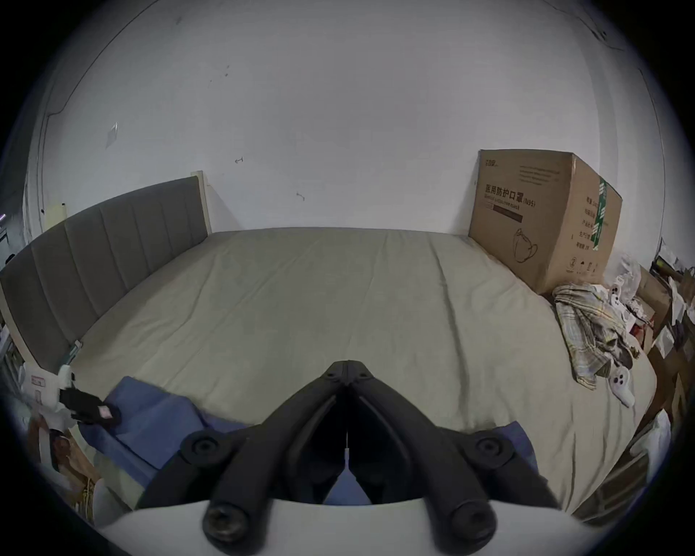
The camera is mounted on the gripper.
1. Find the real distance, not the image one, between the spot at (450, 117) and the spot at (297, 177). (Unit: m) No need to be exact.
0.84 m
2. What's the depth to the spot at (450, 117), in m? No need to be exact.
0.73 m
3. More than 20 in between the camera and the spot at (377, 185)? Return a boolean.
true
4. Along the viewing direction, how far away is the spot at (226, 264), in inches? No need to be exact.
25 in
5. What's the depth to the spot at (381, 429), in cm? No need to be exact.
6 cm
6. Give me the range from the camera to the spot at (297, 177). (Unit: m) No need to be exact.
0.92 m
